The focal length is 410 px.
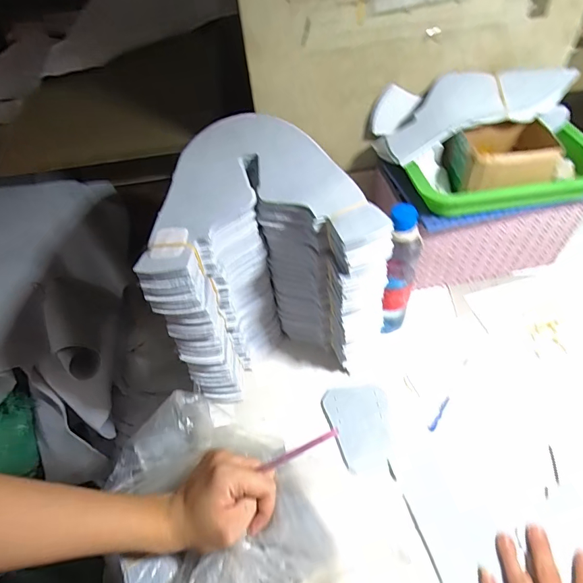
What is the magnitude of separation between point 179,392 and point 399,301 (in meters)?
0.315

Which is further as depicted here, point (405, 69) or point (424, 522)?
point (405, 69)

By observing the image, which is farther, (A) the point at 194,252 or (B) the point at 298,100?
(B) the point at 298,100

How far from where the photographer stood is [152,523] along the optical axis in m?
0.390

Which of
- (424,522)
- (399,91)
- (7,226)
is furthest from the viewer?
(7,226)

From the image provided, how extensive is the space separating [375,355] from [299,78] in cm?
41.6

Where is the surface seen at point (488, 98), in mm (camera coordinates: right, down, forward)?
(273, -269, 575)

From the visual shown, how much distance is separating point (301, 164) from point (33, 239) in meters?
0.622

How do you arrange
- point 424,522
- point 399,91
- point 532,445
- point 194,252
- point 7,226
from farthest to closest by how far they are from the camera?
point 7,226
point 399,91
point 532,445
point 424,522
point 194,252

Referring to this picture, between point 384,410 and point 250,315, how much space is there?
0.221m

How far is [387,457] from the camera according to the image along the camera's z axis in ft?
1.699

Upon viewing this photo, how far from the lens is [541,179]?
1.715ft

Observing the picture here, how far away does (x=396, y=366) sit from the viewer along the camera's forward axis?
23.60 inches

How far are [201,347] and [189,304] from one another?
0.094m

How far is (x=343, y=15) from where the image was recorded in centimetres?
51.0

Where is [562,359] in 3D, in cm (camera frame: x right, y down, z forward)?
(38.4, 9.7, 59.7)

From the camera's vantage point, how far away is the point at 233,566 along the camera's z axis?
1.275ft

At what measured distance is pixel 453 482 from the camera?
0.506 metres

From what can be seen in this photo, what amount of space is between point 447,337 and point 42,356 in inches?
30.56

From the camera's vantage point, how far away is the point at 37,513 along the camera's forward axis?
34.5 centimetres

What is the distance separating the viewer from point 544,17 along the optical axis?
1.795 ft

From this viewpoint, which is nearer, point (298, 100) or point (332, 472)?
point (332, 472)

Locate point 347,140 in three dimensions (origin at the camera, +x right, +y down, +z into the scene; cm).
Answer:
(8.9, -23.9, 65.0)
